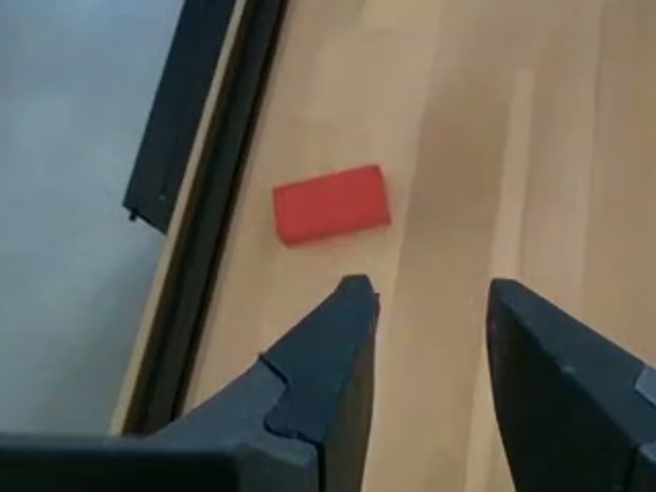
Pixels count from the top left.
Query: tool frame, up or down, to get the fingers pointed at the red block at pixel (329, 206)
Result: Shift down.
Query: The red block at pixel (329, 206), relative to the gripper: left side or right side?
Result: Left, that's it.
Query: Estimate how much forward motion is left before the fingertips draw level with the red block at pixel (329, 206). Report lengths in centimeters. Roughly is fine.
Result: 24 cm ahead.
